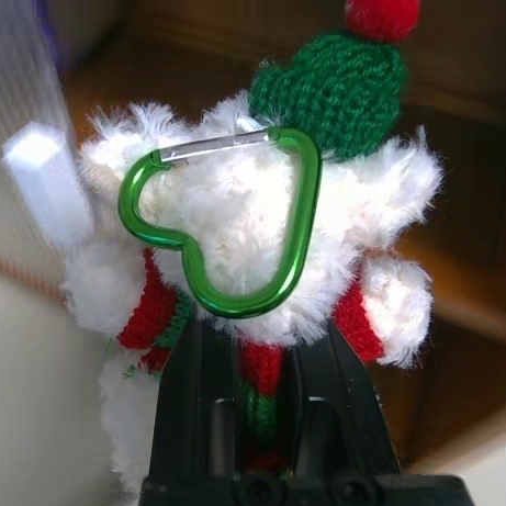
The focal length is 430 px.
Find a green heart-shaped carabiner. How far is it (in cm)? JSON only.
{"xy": [259, 302], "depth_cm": 7.4}
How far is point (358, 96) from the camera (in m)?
0.08
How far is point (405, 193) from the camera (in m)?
0.09
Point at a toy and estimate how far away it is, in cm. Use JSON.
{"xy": [337, 92], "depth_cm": 8.1}
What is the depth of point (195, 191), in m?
0.08
